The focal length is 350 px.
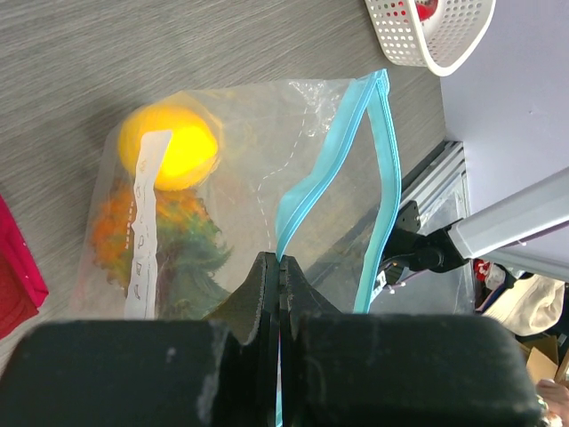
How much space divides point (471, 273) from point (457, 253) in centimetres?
50.7

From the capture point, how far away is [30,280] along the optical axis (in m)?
0.295

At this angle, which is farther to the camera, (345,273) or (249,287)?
(345,273)

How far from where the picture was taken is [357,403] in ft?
0.097

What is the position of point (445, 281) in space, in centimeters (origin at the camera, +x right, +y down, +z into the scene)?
(38.9, 16.0, 84.2)

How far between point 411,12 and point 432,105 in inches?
10.24

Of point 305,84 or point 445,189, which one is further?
point 445,189

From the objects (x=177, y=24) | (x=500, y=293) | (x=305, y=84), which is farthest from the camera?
(x=500, y=293)

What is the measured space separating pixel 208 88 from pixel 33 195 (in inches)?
7.64

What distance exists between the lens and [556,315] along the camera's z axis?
0.925 metres

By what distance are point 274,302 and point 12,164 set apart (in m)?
0.294

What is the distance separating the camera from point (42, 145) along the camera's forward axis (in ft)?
0.950

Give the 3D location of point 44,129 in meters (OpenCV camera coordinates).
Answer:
(-0.201, -0.072, 0.288)

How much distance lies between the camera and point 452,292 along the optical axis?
0.880 meters

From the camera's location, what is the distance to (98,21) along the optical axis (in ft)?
0.974

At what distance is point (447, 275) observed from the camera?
0.843m

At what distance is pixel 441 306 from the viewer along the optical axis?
0.853m
